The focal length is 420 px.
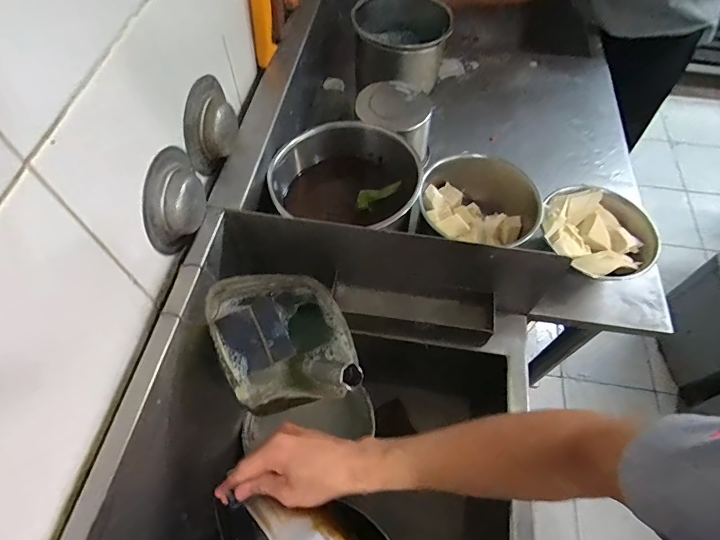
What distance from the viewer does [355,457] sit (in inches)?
15.74

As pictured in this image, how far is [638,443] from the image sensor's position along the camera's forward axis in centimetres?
28.7

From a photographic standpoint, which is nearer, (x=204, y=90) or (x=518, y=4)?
(x=204, y=90)

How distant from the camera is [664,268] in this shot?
1674mm

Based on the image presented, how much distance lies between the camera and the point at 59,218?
289mm

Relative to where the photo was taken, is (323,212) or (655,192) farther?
(655,192)

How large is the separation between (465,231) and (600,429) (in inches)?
11.71

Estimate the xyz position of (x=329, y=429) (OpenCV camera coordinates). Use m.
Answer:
(-0.045, 0.235, 0.625)

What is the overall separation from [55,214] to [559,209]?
0.543 meters

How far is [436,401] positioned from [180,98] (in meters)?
0.567

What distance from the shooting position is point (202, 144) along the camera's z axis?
46.9 centimetres

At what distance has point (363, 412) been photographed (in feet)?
2.064

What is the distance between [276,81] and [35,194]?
15.78 inches

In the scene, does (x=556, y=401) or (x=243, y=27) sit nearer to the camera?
(x=243, y=27)

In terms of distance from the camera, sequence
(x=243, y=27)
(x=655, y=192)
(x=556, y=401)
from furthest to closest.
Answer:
1. (x=655, y=192)
2. (x=556, y=401)
3. (x=243, y=27)

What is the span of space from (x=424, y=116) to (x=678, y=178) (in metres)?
1.992

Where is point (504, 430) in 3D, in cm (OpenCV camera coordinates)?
(12.9, 14.3, 37.7)

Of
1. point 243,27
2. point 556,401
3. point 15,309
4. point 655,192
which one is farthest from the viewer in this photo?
point 655,192

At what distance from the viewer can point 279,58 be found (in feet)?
2.012

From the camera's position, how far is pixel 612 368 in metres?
1.405

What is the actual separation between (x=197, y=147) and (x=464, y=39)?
1244mm

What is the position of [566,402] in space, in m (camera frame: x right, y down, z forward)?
(0.638, 0.410, 1.310)

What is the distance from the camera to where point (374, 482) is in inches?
15.44
